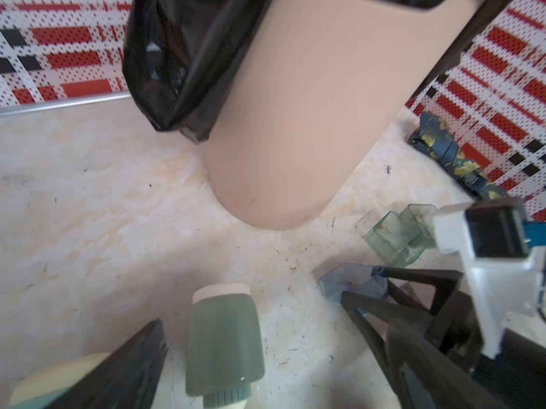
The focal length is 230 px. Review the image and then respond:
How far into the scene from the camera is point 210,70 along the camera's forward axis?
117mm

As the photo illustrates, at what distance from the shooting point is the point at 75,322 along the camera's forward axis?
0.220m

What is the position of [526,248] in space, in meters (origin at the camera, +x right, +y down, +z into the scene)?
(0.150, 0.024, 0.136)

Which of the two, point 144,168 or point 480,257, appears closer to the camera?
point 480,257

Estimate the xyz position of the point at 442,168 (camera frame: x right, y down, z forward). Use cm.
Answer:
(33.7, -6.6, 45.5)

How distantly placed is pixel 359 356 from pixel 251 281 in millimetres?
139

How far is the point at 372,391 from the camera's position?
0.776 ft

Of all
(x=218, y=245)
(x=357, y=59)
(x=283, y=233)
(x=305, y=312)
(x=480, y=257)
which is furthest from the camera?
(x=283, y=233)

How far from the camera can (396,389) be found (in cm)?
8.6

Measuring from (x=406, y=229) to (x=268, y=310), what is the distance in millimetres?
239

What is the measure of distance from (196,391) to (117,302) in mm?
135

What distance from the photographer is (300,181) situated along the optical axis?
0.737 feet

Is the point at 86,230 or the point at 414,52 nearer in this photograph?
the point at 414,52

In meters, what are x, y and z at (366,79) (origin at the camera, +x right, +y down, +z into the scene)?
(0.057, -0.071, 0.139)

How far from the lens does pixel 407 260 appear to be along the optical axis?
325 mm

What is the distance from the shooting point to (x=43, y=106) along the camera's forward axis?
35.1 cm

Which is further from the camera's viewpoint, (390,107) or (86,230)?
(86,230)

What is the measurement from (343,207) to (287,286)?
15.0cm

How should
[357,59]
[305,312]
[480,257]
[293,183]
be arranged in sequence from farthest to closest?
[305,312] → [293,183] → [480,257] → [357,59]

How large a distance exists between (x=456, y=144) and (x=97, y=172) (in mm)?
599

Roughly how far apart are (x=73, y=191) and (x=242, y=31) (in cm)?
30.3

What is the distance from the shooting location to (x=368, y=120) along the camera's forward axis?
17.3 cm

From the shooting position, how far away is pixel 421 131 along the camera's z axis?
449 millimetres
